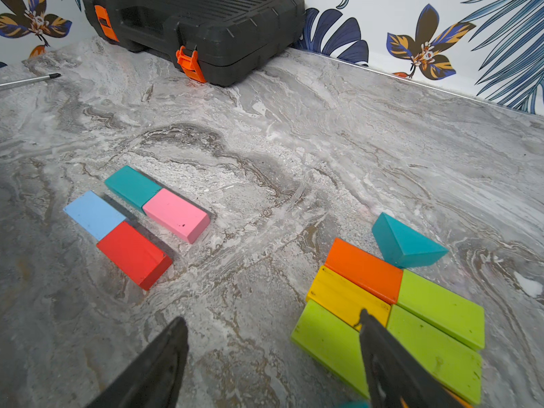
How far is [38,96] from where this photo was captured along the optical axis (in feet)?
1.19

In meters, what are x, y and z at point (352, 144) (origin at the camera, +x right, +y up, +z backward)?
(0.110, 0.076, -0.310)

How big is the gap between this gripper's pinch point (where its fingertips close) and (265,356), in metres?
0.09

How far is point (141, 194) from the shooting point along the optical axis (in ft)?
0.77

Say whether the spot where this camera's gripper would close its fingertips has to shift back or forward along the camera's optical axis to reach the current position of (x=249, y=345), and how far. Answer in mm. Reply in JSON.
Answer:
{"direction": "forward", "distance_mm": 77}

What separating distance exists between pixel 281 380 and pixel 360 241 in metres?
0.13

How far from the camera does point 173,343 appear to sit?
84mm

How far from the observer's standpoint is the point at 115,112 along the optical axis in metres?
0.34

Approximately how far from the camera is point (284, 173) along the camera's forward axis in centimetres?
27.6

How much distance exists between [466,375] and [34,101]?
0.59m

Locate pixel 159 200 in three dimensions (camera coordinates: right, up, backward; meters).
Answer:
(-0.113, 0.004, -0.232)

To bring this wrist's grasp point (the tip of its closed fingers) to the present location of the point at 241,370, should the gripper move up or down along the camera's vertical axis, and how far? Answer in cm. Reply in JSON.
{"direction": "down", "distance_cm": 6.1}

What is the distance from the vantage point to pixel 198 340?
0.572 feet

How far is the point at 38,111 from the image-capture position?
0.34 m

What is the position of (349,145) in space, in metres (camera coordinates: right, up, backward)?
(0.105, 0.075, -0.309)

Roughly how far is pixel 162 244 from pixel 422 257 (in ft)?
0.77

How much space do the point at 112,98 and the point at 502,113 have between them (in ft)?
2.06

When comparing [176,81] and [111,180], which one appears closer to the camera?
[111,180]

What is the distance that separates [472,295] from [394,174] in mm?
137

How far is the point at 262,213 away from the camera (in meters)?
0.24

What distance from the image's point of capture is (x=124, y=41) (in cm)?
44.8

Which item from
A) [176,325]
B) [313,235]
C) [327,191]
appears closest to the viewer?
[176,325]

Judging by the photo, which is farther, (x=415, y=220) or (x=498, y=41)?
(x=498, y=41)

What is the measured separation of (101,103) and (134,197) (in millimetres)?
222

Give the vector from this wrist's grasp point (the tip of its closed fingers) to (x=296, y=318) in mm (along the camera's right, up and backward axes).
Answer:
(18, -36, -88)

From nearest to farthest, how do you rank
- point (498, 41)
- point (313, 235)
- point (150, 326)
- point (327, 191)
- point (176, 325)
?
point (176, 325)
point (150, 326)
point (313, 235)
point (327, 191)
point (498, 41)
